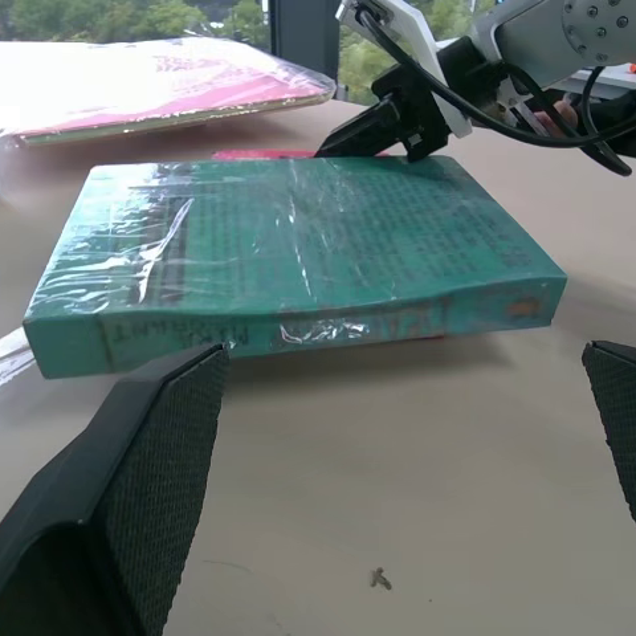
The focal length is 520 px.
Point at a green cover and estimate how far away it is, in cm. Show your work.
Location: (260, 257)
Opposite edges: (43, 275), (518, 225)
Size in the image = sqrt((518 - 43)^2 + (275 - 225)^2) = 478 px
Real size ≈ 23.5 cm
Depth = focal length * real size / size in the image = 520 * 23.5 / 478 = 25.6 cm
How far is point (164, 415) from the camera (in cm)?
7.2
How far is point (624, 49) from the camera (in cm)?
27.8
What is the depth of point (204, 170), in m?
0.326
